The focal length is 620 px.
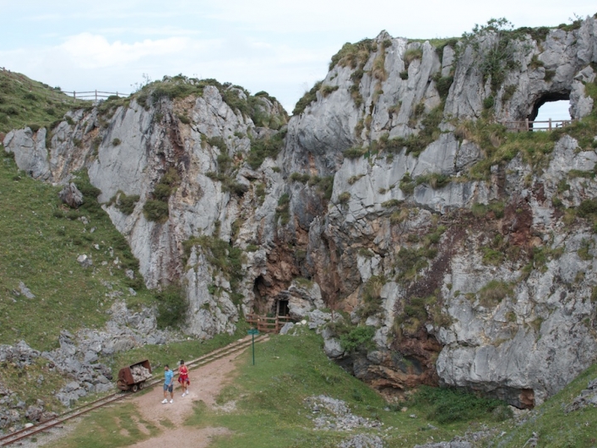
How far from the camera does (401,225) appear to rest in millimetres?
35567

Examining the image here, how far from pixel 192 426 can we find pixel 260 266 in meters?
16.7

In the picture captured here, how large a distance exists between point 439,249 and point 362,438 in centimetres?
1225

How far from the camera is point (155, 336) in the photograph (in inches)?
1428

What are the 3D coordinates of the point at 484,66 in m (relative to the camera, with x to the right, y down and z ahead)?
(10.86, -9.21, 35.90)

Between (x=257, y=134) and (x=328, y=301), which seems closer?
(x=328, y=301)

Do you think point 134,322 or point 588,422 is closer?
point 588,422

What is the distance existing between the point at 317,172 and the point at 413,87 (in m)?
8.56

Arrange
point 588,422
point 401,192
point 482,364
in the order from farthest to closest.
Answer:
point 401,192, point 482,364, point 588,422

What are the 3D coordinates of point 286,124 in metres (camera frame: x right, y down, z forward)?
(-0.92, -7.76, 48.27)

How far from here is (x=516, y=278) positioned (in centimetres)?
3099

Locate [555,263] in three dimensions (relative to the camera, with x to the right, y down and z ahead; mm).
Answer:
(12450, 1904, 29729)

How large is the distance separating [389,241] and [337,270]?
4.61 meters

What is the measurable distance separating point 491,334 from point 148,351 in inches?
724

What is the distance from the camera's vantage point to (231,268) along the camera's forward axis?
41639 millimetres

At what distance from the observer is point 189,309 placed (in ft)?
127

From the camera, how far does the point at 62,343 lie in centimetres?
3162

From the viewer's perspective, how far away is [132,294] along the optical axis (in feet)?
126

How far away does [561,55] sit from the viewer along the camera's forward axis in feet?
117

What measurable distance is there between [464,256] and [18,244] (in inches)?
1046

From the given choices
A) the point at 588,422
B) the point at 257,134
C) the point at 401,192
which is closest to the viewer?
the point at 588,422

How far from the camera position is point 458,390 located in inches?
1211
